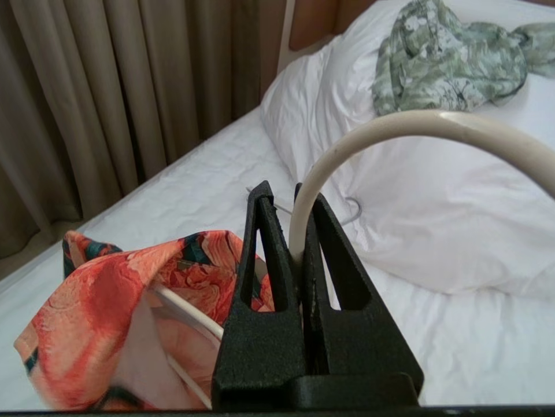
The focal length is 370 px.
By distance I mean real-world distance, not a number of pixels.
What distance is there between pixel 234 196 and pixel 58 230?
1058 mm

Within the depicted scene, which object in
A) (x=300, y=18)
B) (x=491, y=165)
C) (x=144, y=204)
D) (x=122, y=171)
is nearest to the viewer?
(x=491, y=165)

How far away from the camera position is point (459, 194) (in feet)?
2.671

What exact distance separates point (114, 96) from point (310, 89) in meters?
0.854

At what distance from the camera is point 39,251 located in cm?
155.0

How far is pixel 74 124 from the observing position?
4.537 ft

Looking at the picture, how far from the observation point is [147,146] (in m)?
1.681

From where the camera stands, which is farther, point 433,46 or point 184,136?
point 184,136

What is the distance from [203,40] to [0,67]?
83.8 centimetres

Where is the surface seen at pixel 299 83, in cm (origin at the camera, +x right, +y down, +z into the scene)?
(6.4, -38.6, 114.7)

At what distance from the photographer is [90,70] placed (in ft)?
4.563

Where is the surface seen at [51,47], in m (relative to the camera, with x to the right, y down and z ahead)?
(-0.771, -0.548, 1.214)

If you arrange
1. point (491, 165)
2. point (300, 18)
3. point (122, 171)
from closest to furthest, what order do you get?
point (491, 165) → point (300, 18) → point (122, 171)

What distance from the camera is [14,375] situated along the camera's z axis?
2.156 feet

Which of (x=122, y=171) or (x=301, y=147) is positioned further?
(x=122, y=171)

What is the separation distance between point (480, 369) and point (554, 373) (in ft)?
0.508

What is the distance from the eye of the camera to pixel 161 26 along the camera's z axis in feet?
5.096

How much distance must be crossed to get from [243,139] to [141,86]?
0.604 metres

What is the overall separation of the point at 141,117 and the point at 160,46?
31.8 cm

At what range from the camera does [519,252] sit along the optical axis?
822mm

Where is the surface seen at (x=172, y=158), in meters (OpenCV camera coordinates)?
(-0.541, -0.257, 1.879)

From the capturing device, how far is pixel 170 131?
1.808m
